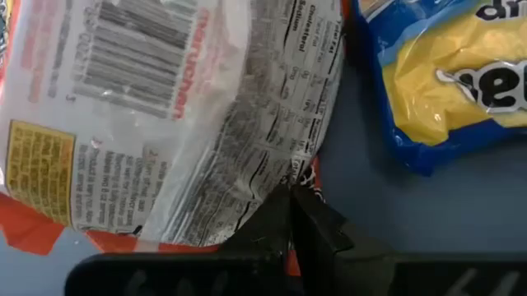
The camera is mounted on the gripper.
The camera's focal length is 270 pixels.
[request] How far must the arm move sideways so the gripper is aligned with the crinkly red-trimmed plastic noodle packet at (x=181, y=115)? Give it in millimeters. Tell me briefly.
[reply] About 33 mm left, I think.
